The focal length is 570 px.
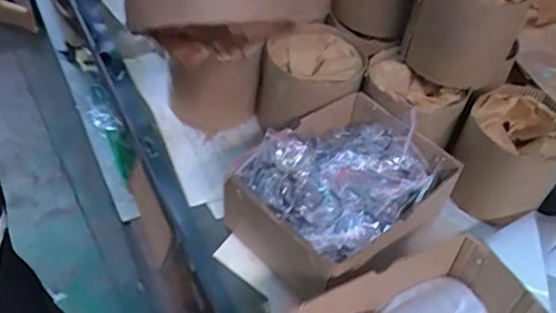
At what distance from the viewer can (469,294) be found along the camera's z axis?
53.2cm

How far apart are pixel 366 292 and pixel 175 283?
1.471ft

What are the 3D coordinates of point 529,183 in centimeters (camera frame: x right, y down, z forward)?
(27.4, 2.9, 62.1)

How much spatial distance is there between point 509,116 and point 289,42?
273 mm

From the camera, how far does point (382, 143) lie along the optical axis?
0.623 m

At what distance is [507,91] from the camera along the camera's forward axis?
0.644 metres

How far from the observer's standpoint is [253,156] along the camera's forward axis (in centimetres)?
57.4

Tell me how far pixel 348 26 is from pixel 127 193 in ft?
2.030

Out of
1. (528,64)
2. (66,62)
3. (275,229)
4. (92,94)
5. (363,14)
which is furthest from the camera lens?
(66,62)

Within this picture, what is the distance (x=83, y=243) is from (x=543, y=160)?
122.5 centimetres

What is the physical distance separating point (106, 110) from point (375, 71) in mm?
586

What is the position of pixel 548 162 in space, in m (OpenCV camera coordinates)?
(0.275, 0.006, 0.581)

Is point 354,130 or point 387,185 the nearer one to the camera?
point 387,185

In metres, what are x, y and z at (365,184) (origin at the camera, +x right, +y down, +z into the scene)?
(0.089, 0.029, 0.579)

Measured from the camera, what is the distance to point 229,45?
1.217ft

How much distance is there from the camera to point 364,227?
551mm

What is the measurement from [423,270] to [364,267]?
0.104 m

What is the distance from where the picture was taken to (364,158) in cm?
57.9

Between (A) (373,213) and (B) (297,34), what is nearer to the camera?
(A) (373,213)

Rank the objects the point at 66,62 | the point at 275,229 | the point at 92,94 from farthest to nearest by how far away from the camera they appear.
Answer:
the point at 66,62, the point at 92,94, the point at 275,229

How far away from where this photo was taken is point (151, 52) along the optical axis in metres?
0.788

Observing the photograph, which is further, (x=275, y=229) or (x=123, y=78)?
(x=123, y=78)

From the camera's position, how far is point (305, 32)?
28.17 inches
